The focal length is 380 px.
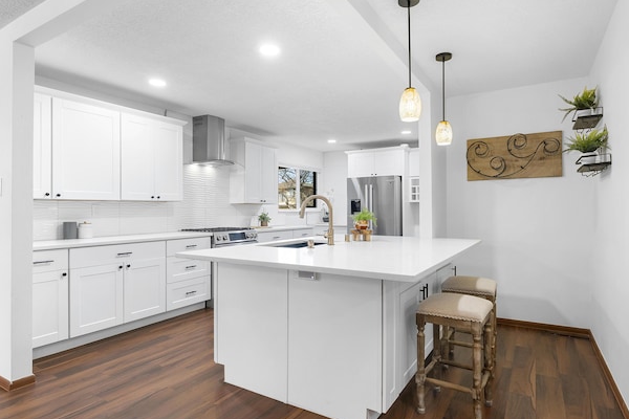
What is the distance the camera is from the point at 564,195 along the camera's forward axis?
3.63 metres

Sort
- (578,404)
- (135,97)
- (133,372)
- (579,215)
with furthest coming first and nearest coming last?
(135,97)
(579,215)
(133,372)
(578,404)

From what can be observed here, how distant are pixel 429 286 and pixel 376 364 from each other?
98 centimetres

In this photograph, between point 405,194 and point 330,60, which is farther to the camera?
point 405,194

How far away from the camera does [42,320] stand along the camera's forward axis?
301cm

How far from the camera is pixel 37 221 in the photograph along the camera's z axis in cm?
356

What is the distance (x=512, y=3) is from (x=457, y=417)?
244 centimetres

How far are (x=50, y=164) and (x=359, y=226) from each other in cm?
276

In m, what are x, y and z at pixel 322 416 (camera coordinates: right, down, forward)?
(0.04, 1.13, 2.10)

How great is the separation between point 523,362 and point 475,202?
5.66 ft

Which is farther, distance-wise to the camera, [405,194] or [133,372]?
[405,194]

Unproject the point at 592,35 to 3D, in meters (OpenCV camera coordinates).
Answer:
(2.01, -1.26, 2.71)

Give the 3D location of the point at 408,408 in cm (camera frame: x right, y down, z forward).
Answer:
(54, 114, 220)

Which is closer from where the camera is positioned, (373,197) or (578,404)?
(578,404)

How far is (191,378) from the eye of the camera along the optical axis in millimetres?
2602

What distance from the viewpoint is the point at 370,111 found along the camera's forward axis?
4.84 m

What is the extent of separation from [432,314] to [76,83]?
3.87 meters

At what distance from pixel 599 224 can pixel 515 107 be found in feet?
4.67

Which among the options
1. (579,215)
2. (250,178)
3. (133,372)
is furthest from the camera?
(250,178)

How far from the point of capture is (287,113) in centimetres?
490

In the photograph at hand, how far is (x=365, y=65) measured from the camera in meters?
3.30

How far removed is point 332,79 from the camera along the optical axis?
3.62 metres

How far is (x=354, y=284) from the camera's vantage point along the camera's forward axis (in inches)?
78.9
